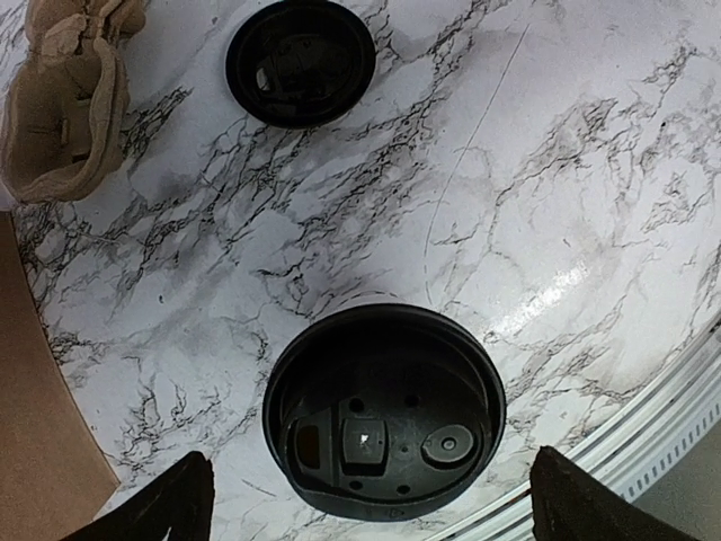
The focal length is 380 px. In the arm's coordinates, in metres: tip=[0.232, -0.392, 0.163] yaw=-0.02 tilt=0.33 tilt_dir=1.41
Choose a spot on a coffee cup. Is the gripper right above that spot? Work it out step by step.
Coffee cup: at (382, 413)
Where the gripper would land: (368, 436)
Error right in the picture ≈ 0.004 m
Error up in the picture ≈ 0.009 m
Picture right, in the arm's axes = (cos(yaw), sin(yaw)) = (cos(-0.02), sin(-0.02)) = (1.000, -0.020)
Picture up, in the arm's axes = (-sin(yaw), cos(yaw)) = (0.020, 1.000)
Move = error right × picture right + error up × picture up = 0.004 × (1.000, -0.020) + 0.009 × (0.020, 1.000) = (0.004, 0.009) m
New position = tip + move = (0.232, -0.392) + (0.004, 0.009) = (0.236, -0.383) m
Distance to move = √(0.004² + 0.009²) = 0.010 m
Lined up (within 0.02 m)? 0.010 < 0.02, so yes
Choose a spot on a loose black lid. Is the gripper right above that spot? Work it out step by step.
Loose black lid: at (300, 61)
Where the gripper would land: (368, 436)
Error right in the picture ≈ -0.035 m
Error up in the picture ≈ 0.179 m
Picture right, in the arm's axes = (cos(yaw), sin(yaw)) = (cos(-0.02), sin(-0.02)) = (1.000, -0.020)
Picture up, in the arm's axes = (-sin(yaw), cos(yaw)) = (0.020, 1.000)
Move = error right × picture right + error up × picture up = -0.035 × (1.000, -0.020) + 0.179 × (0.020, 1.000) = (-0.031, 0.180) m
New position = tip + move = (0.232, -0.392) + (-0.031, 0.180) = (0.201, -0.212) m
Distance to move = √((-0.031)² + 0.180²) = 0.183 m
Lined up (within 0.02 m)? 0.183 ≥ 0.02, so no
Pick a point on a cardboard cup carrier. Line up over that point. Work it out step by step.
Cardboard cup carrier: at (68, 102)
Where the gripper would land: (368, 436)
Error right in the picture ≈ -0.214 m
Error up in the picture ≈ 0.177 m
Picture right, in the arm's axes = (cos(yaw), sin(yaw)) = (cos(-0.02), sin(-0.02)) = (1.000, -0.020)
Picture up, in the arm's axes = (-sin(yaw), cos(yaw)) = (0.020, 1.000)
Move = error right × picture right + error up × picture up = -0.214 × (1.000, -0.020) + 0.177 × (0.020, 1.000) = (-0.210, 0.181) m
New position = tip + move = (0.232, -0.392) + (-0.210, 0.181) = (0.022, -0.211) m
Distance to move = √((-0.210)² + 0.181²) = 0.277 m
Lined up to begin with (within 0.02 m)? 0.277 ≥ 0.02, so no
